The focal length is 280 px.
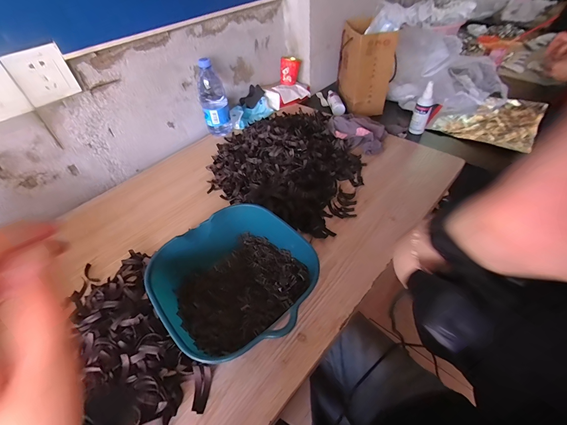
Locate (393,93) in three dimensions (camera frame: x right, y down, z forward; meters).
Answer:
(0.347, -0.374, 0.874)

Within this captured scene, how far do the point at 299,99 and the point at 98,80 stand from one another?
55.3 cm

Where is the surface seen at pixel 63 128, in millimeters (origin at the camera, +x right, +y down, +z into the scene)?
(-444, -169, 560)

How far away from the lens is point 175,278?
424 millimetres

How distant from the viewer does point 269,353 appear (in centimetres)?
38.3

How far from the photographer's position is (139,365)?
370mm

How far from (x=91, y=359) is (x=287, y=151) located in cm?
49.1

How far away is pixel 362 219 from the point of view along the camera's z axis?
541mm

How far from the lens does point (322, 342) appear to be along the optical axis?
39.2 cm

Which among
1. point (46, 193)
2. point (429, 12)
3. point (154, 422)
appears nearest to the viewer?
point (154, 422)

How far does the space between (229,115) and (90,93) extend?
325mm

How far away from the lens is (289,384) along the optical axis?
0.36 metres

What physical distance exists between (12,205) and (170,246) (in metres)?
0.40

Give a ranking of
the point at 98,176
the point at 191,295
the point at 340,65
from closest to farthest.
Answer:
the point at 191,295 → the point at 98,176 → the point at 340,65

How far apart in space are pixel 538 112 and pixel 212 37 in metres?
0.92

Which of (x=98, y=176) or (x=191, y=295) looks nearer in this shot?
(x=191, y=295)

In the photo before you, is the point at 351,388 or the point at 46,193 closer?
the point at 351,388

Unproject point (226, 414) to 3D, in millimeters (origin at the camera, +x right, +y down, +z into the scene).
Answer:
(-70, 247, 341)

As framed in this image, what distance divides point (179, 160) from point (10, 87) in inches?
12.97

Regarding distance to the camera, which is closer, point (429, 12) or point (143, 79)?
point (143, 79)

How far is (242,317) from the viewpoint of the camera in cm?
37.0

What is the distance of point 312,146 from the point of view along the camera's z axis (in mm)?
627

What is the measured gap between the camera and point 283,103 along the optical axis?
856 millimetres
